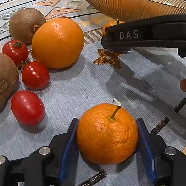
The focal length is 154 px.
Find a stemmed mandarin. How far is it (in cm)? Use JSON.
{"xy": [107, 134], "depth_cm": 9.1}
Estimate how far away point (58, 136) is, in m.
0.09
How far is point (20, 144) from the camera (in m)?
0.11
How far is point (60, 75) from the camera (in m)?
0.16
